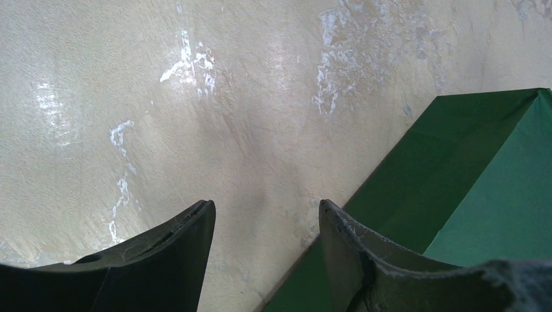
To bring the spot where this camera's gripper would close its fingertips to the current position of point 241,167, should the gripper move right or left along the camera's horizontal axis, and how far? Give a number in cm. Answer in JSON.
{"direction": "left", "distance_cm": 2.0}

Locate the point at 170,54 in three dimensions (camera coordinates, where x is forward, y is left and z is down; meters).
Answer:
(0.177, 0.069, -0.067)

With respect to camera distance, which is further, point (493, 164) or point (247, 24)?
point (247, 24)

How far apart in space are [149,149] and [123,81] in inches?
1.75

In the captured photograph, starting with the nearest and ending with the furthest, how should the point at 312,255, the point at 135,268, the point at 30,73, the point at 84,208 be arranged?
the point at 135,268 < the point at 30,73 < the point at 84,208 < the point at 312,255

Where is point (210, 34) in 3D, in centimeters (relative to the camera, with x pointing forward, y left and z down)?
(18.1, 4.5, -8.1)

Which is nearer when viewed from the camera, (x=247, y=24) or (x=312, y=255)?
(x=247, y=24)

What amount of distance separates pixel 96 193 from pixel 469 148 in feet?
0.792

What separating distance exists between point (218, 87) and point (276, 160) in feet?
0.216

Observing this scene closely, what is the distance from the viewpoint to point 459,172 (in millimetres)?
171

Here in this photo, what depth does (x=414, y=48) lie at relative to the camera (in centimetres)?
22.2

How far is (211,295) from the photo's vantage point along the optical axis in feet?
0.703

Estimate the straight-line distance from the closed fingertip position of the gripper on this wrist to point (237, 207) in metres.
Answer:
0.065

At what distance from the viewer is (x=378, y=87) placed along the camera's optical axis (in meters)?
0.220

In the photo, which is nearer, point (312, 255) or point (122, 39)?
point (122, 39)

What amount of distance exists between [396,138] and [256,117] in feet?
0.388

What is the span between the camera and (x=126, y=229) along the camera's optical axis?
18.9 centimetres

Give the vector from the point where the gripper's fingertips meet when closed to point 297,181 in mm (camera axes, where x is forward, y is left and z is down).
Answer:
(68, -21, -7)

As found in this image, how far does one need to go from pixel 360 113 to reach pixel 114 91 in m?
0.172

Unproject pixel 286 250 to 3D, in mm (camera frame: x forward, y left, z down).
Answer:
(225, -5, 73)

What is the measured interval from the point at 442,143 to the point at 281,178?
11.8cm

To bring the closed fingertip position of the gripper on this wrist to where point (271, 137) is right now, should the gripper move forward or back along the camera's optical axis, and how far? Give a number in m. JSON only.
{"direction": "forward", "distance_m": 0.056}

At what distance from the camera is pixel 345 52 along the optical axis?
0.680 feet

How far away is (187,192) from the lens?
195 millimetres

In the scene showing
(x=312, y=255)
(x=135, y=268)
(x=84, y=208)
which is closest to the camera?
(x=135, y=268)

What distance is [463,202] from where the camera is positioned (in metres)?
0.157

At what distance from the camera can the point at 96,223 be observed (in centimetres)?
18.3
